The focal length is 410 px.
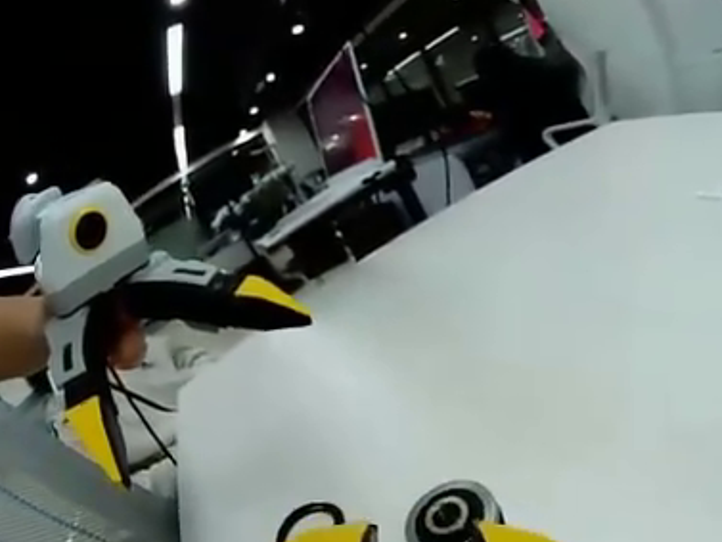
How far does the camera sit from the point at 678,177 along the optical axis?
0.387 m

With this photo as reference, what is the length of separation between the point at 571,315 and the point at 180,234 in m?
4.817

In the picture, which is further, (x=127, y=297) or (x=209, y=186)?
(x=209, y=186)

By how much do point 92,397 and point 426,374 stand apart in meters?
0.220

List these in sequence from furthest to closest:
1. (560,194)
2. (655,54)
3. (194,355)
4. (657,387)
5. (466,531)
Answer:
(655,54)
(194,355)
(560,194)
(657,387)
(466,531)

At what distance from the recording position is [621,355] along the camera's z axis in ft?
0.645

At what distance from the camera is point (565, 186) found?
54.0cm

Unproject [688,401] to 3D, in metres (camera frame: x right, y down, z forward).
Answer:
(0.158, 0.059, 0.142)

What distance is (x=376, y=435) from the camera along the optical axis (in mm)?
247

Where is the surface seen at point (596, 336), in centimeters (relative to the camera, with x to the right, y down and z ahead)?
(14.9, 3.9, 22.5)

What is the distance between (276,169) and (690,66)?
11.871 ft

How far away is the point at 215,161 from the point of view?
460.1cm

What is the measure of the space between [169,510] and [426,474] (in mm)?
242

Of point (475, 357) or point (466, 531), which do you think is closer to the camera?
point (466, 531)

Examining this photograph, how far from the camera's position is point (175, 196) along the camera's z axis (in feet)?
15.117

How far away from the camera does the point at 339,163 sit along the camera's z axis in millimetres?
852

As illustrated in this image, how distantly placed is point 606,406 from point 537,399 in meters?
0.042

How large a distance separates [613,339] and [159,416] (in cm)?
88.4

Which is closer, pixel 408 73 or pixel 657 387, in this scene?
pixel 657 387

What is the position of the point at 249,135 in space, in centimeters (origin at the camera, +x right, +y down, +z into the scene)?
(-141.7, -171.4, 476.5)

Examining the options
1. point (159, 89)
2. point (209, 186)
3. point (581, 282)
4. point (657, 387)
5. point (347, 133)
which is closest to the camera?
point (657, 387)

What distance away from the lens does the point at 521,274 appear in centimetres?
35.1

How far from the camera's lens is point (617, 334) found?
0.215 m
